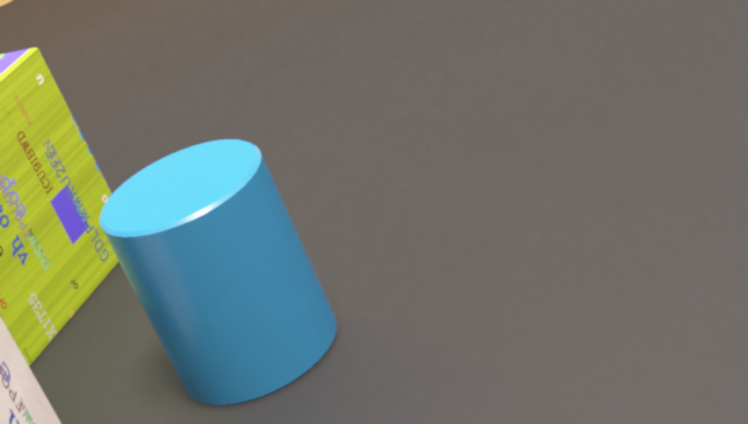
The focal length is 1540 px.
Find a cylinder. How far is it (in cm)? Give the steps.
Pixel: (220, 271)
Endpoints: (164, 157), (280, 388)
Apparent size = √((280 − 164)² + (388 − 157)²) = 258 px
Real size ≈ 8.9 cm
Distance = focal length × real size / apparent size = 1540 × 8.9 / 258 = 53.1 cm
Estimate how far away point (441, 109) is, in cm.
66.1
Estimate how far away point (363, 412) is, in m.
0.485
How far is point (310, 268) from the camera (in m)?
0.522
